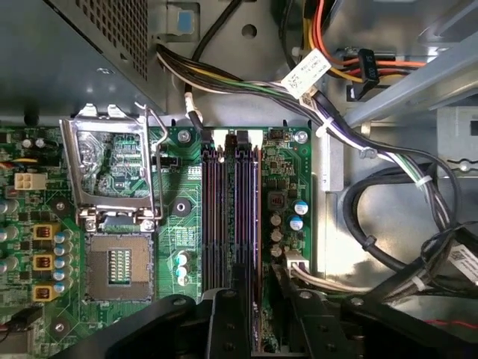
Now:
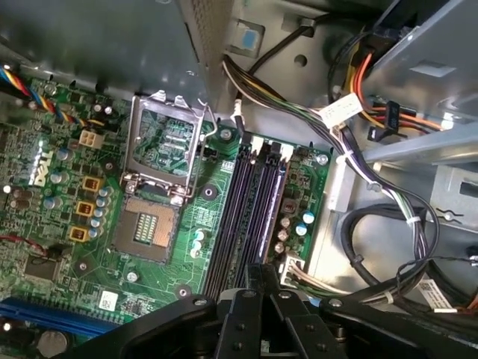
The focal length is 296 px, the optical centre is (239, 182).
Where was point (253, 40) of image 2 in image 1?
[190, 22]
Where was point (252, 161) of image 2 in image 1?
[221, 160]
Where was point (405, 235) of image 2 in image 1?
[417, 199]
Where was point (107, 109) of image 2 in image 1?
[37, 142]
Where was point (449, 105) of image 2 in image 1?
[431, 37]
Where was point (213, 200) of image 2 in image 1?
[188, 214]
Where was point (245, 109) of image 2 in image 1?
[199, 102]
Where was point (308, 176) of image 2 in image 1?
[289, 160]
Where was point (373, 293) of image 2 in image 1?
[399, 282]
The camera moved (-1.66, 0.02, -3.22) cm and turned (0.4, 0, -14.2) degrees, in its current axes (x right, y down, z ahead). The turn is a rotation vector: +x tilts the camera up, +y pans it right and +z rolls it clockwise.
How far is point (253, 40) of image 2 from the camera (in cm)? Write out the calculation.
Same point in image 1: (190, 22)
Lens distortion: small
Without the rotation = (190, 22) rotated by (-0.4, 0, 14.2) degrees = (231, 18)
Parallax in x = 231 - 253 = -22 px
Pixels from centre = 231 - 239 = -8 px
Depth = (focal length * move right - pixels from centre * move ahead) / parallax = (296 * (-1.66) - (-8) * (-3.22)) / (-22) = (-491.36 - 25.76) / (-22) = -517.12 / (-22) = 23.5 cm
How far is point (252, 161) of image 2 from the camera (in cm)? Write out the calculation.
Same point in image 1: (221, 160)
Lens distortion: small
Without the rotation = (221, 160) rotated by (-0.4, 0, 14.2) degrees = (227, 158)
Parallax in x = 227 - 252 = -25 px
Pixels from centre = 227 - 239 = -12 px
Depth = (focal length * move right - pixels from centre * move ahead) / parallax = (296 * (-1.66) - (-12) * (-3.22)) / (-25) = (-491.36 - 38.64) / (-25) = -530 / (-25) = 21.2 cm
